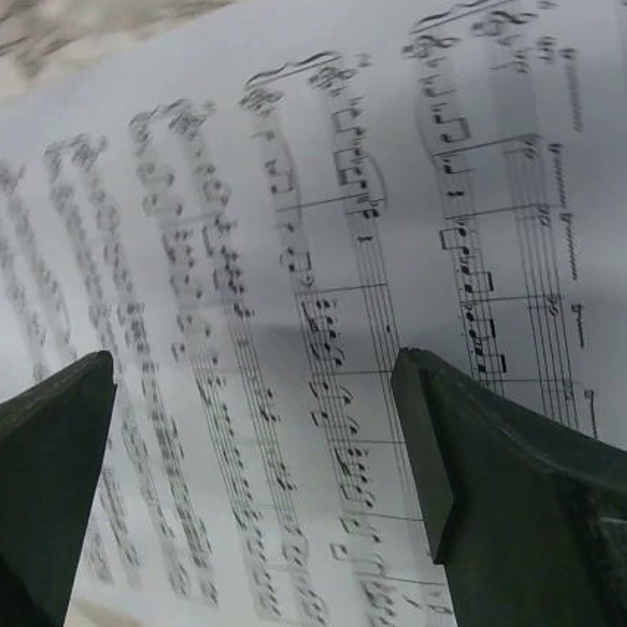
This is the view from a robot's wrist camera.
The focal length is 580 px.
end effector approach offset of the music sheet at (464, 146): 2.9 centimetres.
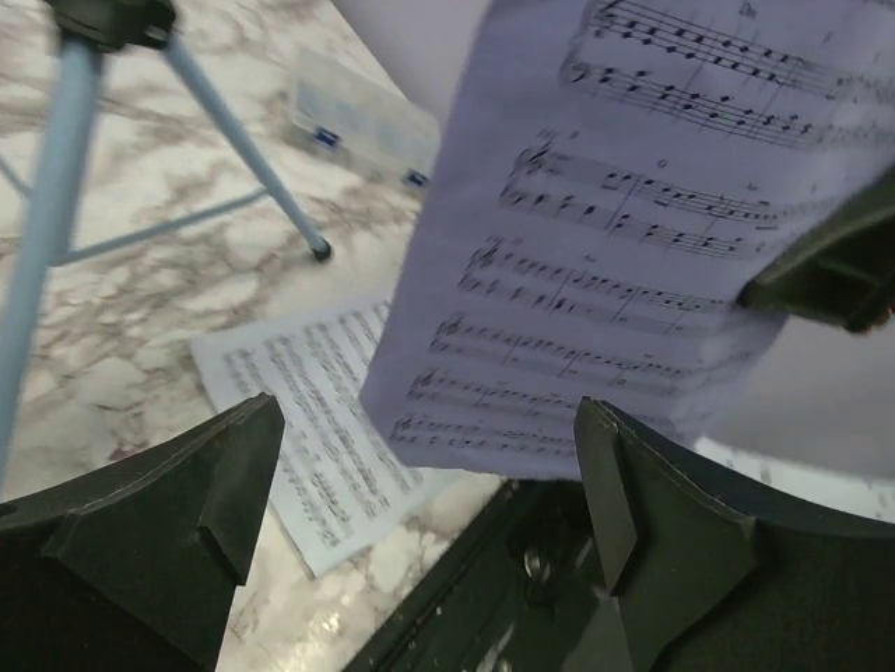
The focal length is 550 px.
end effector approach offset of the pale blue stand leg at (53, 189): 11.3 centimetres.
